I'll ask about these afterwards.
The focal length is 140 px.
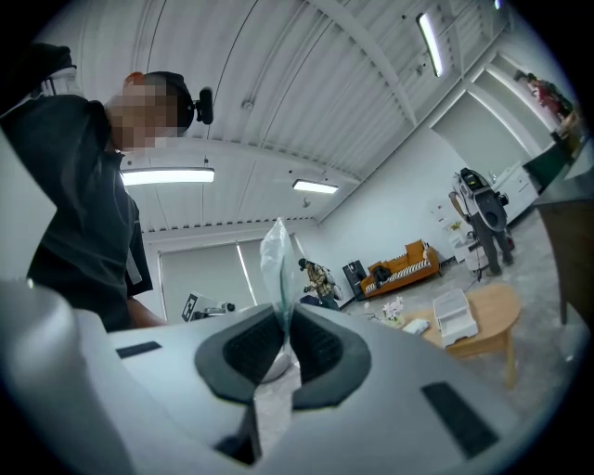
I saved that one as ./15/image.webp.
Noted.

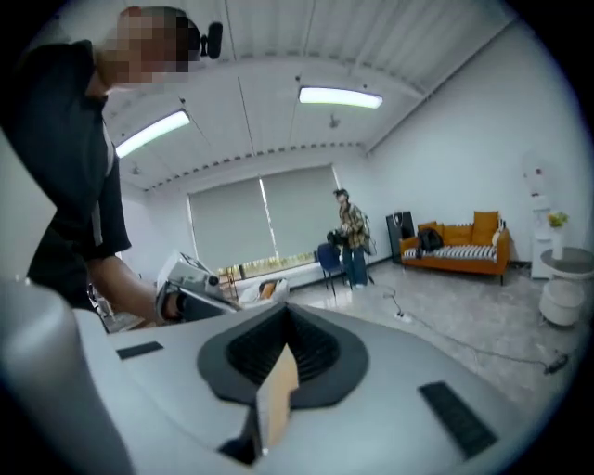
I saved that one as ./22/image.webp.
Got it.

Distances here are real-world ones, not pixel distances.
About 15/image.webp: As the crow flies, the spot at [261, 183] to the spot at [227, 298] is 2.37 m.
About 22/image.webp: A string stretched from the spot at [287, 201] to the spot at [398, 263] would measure 2.83 m.
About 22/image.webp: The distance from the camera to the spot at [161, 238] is 2.61 m.
